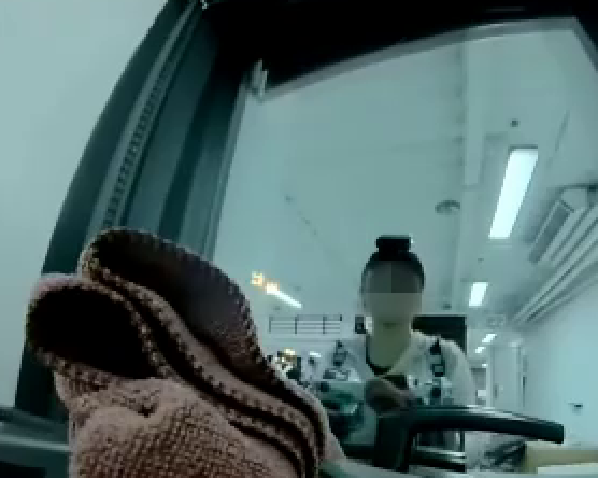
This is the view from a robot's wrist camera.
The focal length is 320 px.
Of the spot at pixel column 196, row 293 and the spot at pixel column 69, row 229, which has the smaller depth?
The spot at pixel column 196, row 293.
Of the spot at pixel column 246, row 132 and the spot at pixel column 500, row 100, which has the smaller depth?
The spot at pixel column 246, row 132.
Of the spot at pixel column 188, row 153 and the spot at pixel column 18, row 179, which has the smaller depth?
The spot at pixel column 18, row 179.
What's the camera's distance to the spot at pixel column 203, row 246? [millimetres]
525 millimeters.
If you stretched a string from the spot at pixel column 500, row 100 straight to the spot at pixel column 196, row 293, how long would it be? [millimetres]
2377 millimeters.
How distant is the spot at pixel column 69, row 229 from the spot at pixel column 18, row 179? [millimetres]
83 millimeters.
